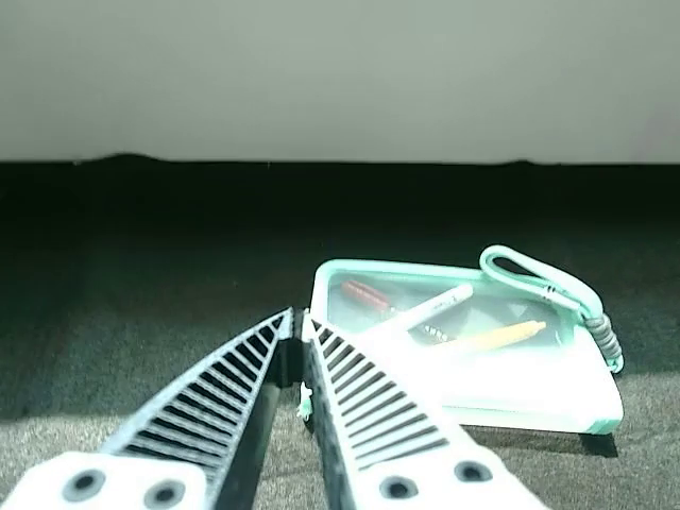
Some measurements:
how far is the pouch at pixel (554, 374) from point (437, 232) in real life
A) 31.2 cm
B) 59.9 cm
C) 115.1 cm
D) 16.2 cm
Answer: D
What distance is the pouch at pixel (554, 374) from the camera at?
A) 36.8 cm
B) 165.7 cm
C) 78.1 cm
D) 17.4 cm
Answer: A
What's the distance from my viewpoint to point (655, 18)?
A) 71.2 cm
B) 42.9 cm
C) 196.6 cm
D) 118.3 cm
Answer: B
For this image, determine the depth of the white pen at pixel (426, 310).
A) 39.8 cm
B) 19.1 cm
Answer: A
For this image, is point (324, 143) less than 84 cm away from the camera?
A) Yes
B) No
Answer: A
